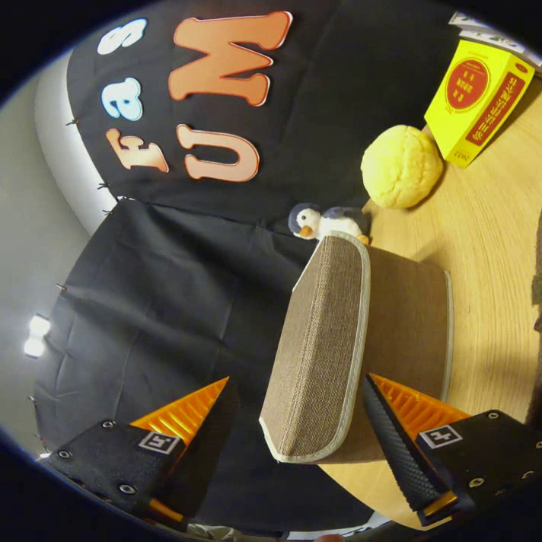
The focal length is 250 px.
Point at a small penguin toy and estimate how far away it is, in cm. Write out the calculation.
Pixel: (310, 224)
Edges: (288, 219), (369, 226)
Size in pixels = √((369 − 288)² + (226 − 219)²) = 81 px
Actual size ≈ 20.2 cm
Distance = focal length × actual size ÷ size in pixels = 250 × 20.2 ÷ 81 = 62.3 cm
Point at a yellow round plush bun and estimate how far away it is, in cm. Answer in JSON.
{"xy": [402, 166], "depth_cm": 32.4}
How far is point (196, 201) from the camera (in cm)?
106.2
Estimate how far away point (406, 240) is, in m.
0.424
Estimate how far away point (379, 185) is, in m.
0.367
